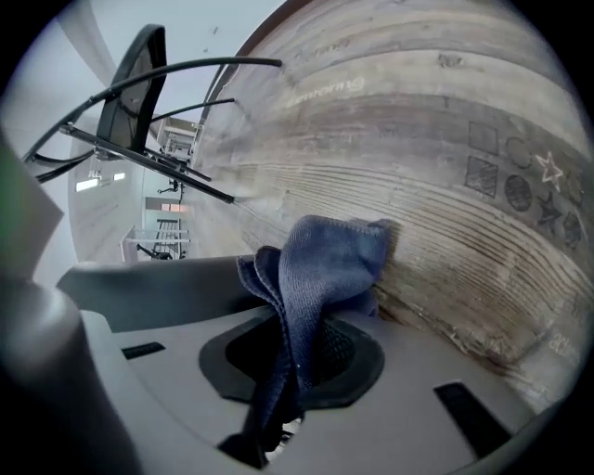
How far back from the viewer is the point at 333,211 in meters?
0.160

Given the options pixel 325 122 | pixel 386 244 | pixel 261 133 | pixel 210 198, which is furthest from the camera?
pixel 210 198

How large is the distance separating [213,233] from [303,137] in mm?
553

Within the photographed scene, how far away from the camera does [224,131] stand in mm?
578

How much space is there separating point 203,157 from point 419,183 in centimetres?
147.9

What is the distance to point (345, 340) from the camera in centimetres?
6.2

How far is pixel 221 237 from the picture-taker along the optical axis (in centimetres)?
47.1

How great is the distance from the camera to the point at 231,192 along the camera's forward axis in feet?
1.344

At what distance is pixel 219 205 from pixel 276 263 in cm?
51.1

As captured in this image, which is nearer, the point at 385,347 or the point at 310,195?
the point at 385,347

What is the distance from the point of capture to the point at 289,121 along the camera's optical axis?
221 millimetres

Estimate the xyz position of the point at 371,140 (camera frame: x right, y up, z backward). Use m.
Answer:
(0.083, 0.104, -0.124)

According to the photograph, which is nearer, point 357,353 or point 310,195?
point 357,353

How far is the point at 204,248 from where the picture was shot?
0.731m

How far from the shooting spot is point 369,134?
0.409ft

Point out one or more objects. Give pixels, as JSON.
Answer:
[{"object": "cloth", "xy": [325, 263]}]

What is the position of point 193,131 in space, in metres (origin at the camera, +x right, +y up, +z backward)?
(-2.093, 2.173, -2.115)

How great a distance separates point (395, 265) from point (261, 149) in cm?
33.2
